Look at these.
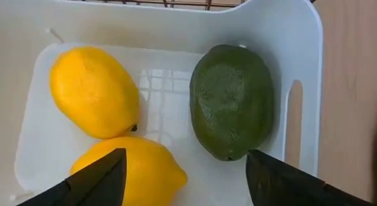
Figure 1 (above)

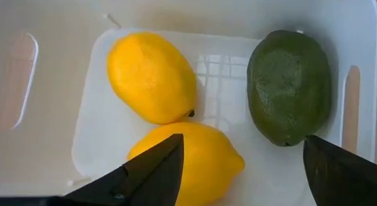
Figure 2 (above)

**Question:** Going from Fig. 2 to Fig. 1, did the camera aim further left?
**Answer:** no

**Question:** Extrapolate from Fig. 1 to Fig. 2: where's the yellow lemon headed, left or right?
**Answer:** right

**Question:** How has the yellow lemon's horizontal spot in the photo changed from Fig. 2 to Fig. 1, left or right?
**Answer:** left

